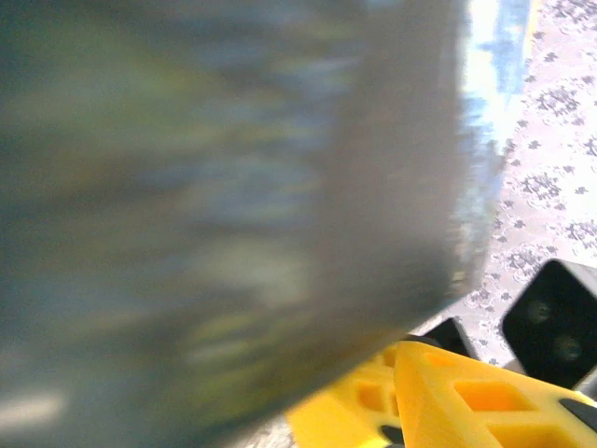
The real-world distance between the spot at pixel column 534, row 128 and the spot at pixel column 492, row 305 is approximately 27.8 centimetres.
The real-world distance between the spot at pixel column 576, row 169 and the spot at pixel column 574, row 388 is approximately 48.8 centimetres.
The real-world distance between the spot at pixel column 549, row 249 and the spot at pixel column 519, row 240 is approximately 4.2 centimetres.
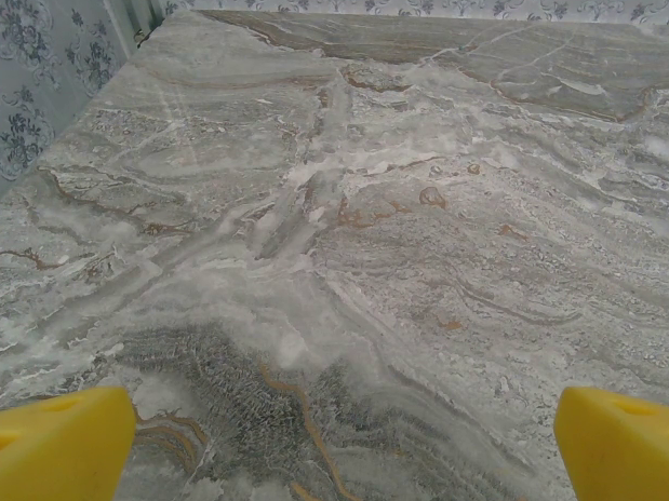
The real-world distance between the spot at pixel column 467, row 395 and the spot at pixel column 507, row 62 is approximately 25.8 centimetres.
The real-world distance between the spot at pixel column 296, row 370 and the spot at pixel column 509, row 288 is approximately 9.9 centimetres.
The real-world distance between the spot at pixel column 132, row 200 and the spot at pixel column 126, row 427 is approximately 16.6 centimetres.
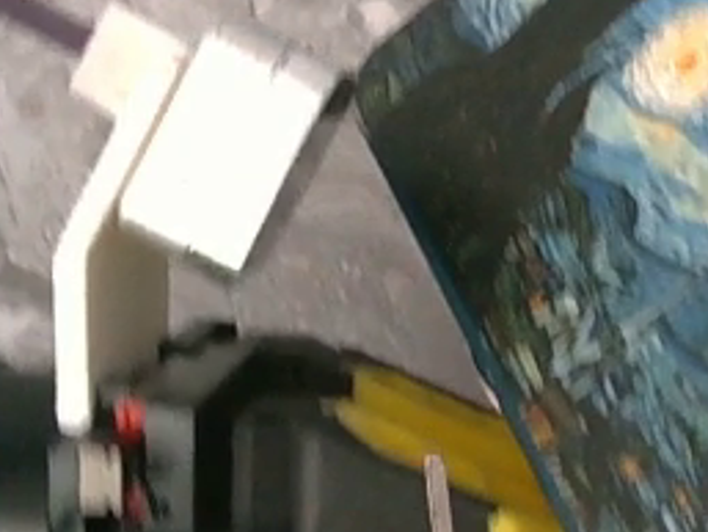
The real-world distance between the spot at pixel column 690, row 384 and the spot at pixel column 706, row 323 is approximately 1.0 centimetres.
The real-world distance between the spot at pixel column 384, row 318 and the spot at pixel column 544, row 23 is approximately 12.2 centimetres.
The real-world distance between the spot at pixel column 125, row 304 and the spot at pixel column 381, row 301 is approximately 13.1 centimetres.
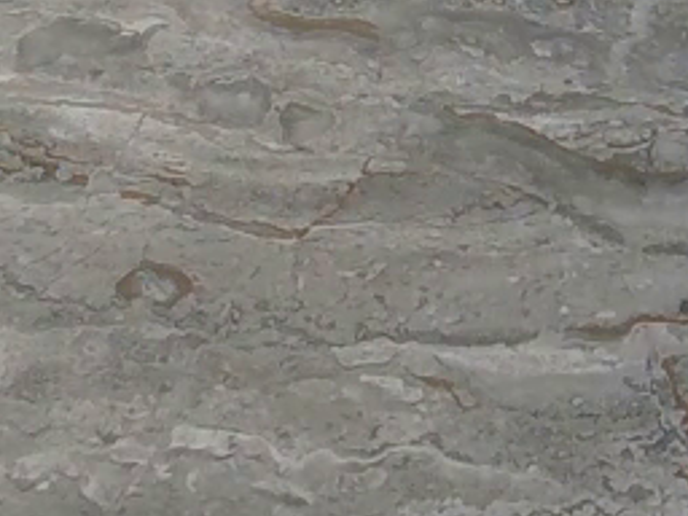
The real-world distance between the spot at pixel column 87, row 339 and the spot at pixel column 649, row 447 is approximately 10.2 centimetres.
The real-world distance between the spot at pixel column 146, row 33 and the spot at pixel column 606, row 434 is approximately 14.1 centimetres.
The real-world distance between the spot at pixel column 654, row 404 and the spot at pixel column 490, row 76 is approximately 9.3 centimetres.
